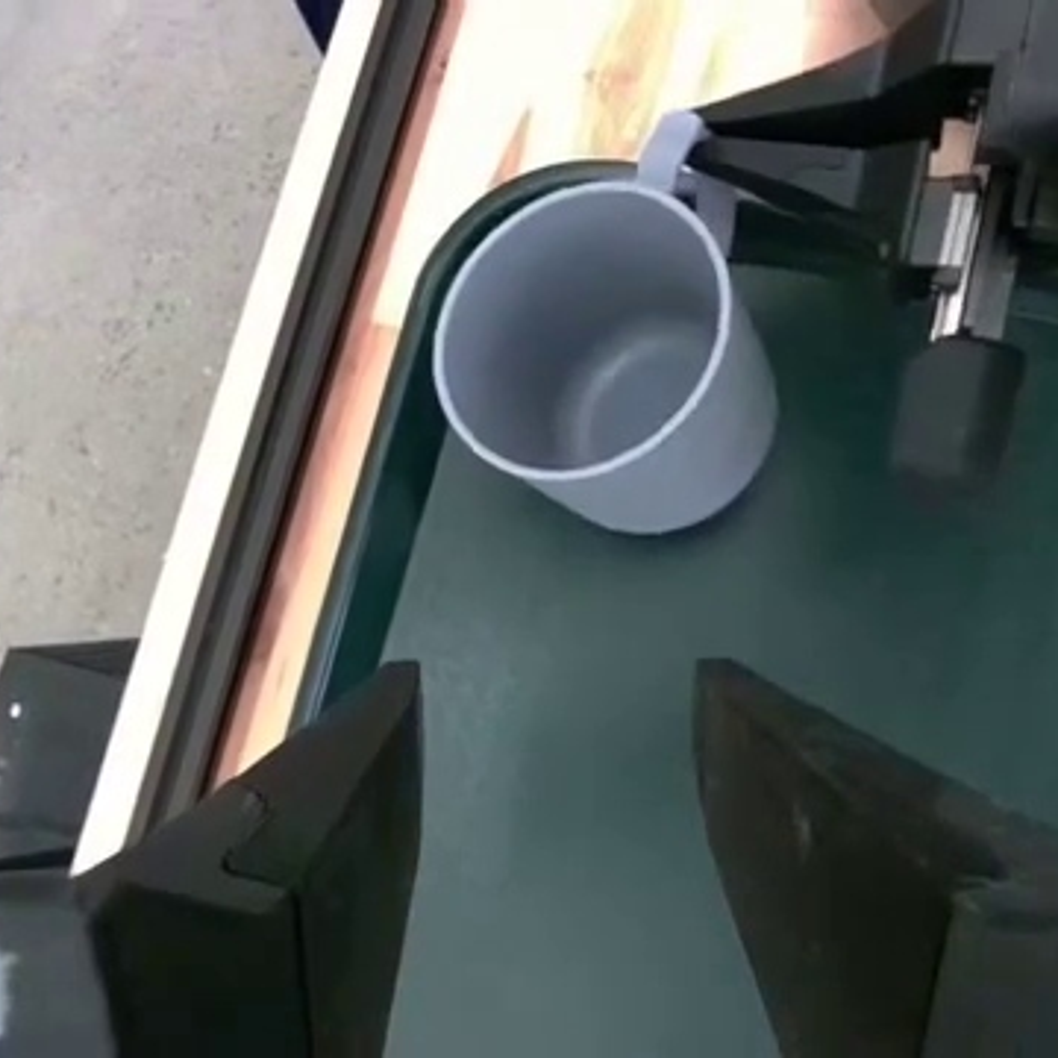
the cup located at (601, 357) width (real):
8.9 cm.
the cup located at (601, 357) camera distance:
35.7 cm.
